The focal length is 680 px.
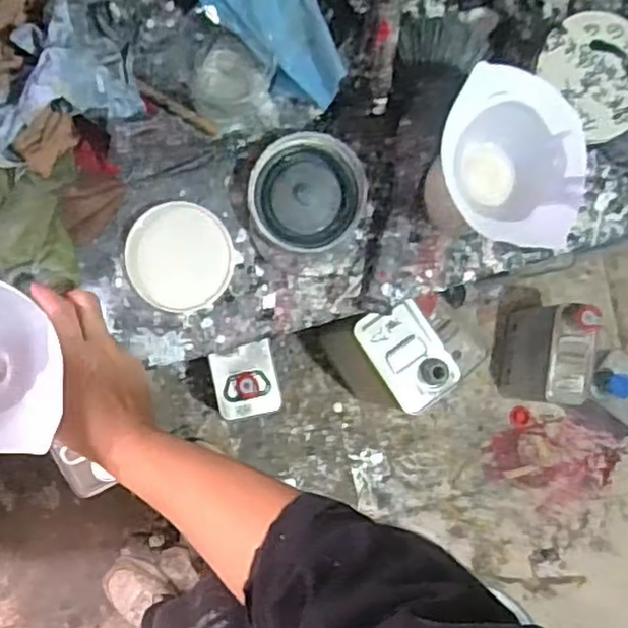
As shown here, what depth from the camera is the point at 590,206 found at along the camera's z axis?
0.67 m

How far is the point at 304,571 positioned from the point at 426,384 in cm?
69.0

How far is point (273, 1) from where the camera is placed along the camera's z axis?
1.870ft

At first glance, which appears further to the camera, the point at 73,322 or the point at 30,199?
the point at 30,199

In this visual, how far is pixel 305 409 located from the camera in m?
1.29

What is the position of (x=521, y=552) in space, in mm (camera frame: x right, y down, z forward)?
(402, 468, 1311)

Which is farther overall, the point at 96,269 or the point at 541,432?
the point at 541,432

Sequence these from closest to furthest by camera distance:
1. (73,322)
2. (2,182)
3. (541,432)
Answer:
(73,322) → (2,182) → (541,432)

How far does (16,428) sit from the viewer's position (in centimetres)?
46.6

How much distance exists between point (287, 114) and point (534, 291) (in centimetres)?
85.6

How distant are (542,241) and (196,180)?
0.941 ft

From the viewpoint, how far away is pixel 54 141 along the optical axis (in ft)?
1.83

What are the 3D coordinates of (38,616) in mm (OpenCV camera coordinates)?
(-528, 577, 1176)

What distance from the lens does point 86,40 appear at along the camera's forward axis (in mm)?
586

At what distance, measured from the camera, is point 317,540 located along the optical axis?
0.37 metres

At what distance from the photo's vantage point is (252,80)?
0.62 meters

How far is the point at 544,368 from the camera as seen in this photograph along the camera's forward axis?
3.922ft

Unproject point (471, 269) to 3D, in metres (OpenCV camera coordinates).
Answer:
(0.140, -0.035, 0.657)

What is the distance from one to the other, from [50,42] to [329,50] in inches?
8.26

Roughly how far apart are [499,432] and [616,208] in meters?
0.73

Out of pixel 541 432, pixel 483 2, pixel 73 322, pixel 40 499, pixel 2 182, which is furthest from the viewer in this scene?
pixel 541 432

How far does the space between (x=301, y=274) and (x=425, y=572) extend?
12.87 inches
